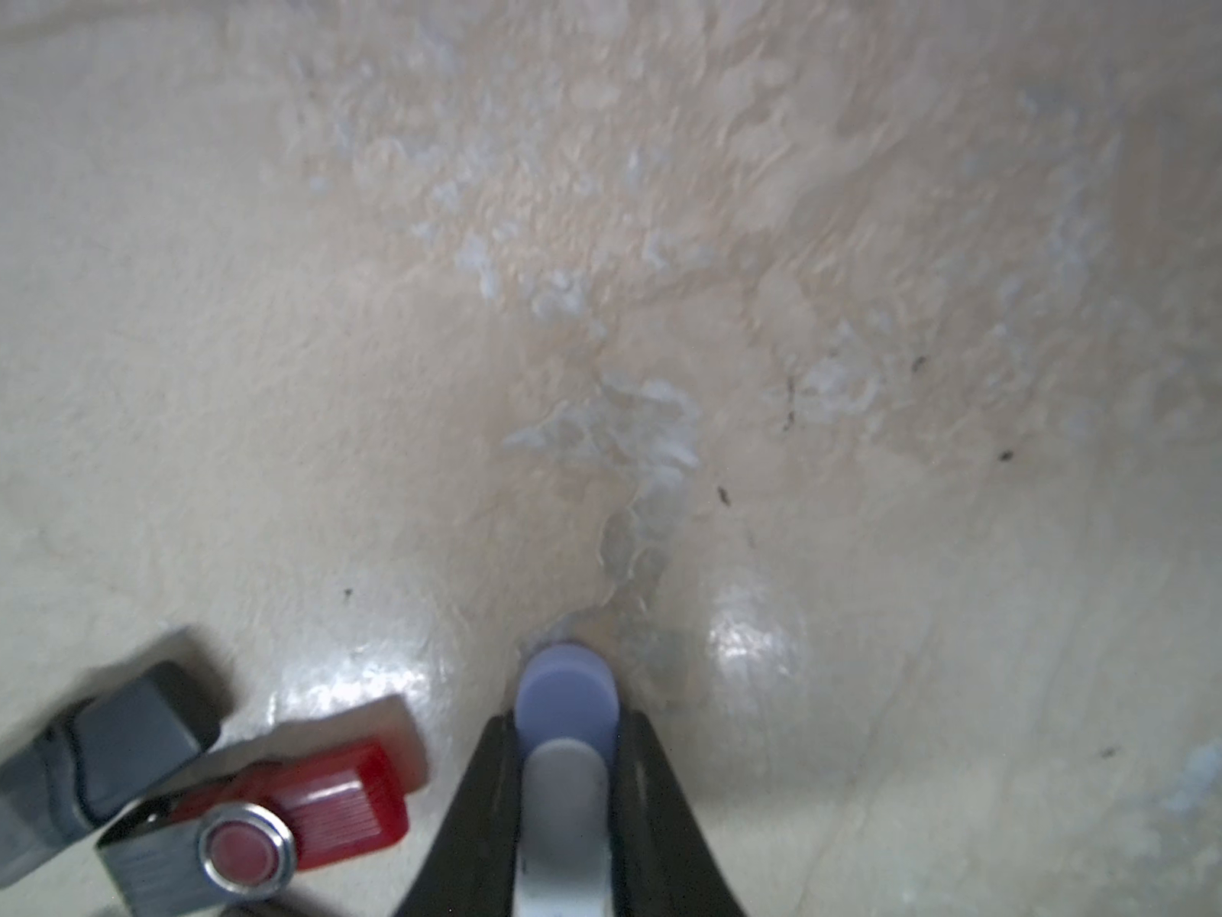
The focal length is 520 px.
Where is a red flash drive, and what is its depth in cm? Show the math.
Position in the image: (211, 845)
Edge pixels: (114, 881), (399, 783)
Size in the image = sqrt((399 - 114)^2 + (881 - 783)^2) = 301 px
True size: about 5.5 cm
Depth = focal length * true size / size in the image = 520 * 5.5 / 301 = 9.5 cm
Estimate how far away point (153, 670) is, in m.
0.092
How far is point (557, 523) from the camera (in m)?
0.093
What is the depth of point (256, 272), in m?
0.086
